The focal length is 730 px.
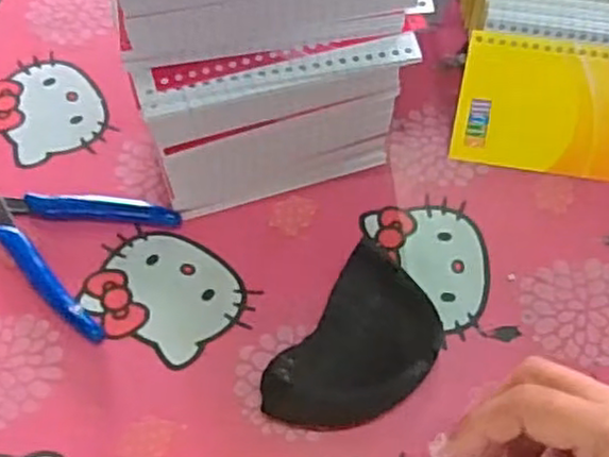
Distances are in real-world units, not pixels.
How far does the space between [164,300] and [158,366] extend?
0.038 meters

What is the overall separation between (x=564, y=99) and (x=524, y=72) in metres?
0.029

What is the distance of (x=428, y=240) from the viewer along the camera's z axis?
0.426 m

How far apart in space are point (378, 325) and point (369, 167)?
0.359 feet

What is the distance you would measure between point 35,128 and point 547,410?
1.184 feet

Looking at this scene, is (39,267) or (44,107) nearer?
(39,267)

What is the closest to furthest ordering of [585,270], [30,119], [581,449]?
[581,449] < [585,270] < [30,119]

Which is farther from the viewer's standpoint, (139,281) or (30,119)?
(30,119)

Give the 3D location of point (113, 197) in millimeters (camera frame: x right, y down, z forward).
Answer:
(-116, -19, 447)

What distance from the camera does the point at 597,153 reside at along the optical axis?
0.434 metres

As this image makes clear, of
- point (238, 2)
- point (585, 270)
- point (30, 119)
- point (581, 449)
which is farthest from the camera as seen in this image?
point (30, 119)

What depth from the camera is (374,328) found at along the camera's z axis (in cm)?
38.4

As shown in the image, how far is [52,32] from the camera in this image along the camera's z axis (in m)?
0.514

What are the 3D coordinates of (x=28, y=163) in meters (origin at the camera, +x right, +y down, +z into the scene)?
(-0.173, -0.041, 0.462)

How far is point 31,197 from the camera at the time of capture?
1.447 feet

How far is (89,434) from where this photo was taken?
0.377 m

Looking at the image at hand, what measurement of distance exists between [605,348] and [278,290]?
181mm

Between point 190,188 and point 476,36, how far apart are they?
0.184m

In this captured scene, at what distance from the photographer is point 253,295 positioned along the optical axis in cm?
41.2

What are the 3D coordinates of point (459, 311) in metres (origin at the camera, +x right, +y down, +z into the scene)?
(0.086, 0.046, 0.404)

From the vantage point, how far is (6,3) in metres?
0.528

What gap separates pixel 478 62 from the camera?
421 millimetres

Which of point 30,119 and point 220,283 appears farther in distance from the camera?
point 30,119
